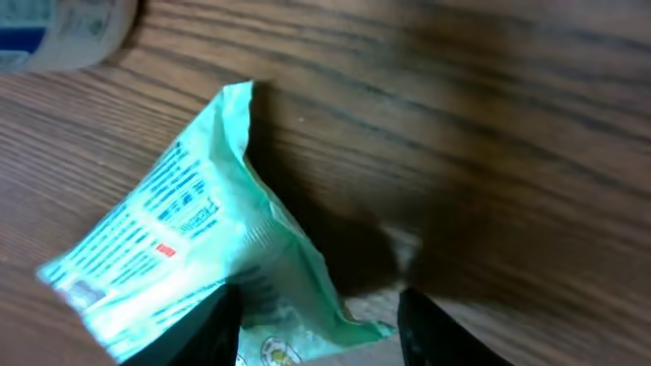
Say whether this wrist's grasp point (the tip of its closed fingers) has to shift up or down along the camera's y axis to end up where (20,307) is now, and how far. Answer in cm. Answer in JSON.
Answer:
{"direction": "down", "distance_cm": 3.8}

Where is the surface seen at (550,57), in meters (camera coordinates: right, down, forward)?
(0.049, -0.027, 0.070)

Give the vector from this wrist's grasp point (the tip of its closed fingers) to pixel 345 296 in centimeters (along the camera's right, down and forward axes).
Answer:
(0.8, 0.3, 1.4)

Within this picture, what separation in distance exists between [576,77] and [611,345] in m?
0.070

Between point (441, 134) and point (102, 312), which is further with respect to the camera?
point (102, 312)

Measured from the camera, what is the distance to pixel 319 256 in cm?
9.1

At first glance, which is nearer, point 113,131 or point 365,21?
point 365,21

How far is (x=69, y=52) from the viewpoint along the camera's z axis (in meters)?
0.090

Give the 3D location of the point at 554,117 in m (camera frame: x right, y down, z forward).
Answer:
(0.052, -0.014, 0.073)

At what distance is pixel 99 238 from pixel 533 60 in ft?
0.441

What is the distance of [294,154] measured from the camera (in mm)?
98

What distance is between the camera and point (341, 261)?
4.14 inches

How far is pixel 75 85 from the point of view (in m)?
0.119

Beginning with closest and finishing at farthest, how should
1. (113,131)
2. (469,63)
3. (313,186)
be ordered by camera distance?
(469,63)
(313,186)
(113,131)

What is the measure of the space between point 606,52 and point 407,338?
79mm

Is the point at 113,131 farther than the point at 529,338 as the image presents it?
Yes

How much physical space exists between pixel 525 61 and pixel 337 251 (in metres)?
0.071

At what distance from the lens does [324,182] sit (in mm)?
98

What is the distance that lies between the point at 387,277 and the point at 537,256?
0.134 ft

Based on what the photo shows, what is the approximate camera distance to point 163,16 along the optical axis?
0.098 meters

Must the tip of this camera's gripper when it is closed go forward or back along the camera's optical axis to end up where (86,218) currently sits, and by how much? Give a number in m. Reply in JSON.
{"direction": "forward", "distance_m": 0.048}

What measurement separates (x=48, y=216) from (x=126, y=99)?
0.084m

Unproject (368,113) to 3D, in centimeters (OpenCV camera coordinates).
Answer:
(1.2, -1.8, 8.7)

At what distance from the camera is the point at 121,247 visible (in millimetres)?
105

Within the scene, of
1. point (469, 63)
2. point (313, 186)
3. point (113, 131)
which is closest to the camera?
point (469, 63)

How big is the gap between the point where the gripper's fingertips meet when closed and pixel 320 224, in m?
0.023

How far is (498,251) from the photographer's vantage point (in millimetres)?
87
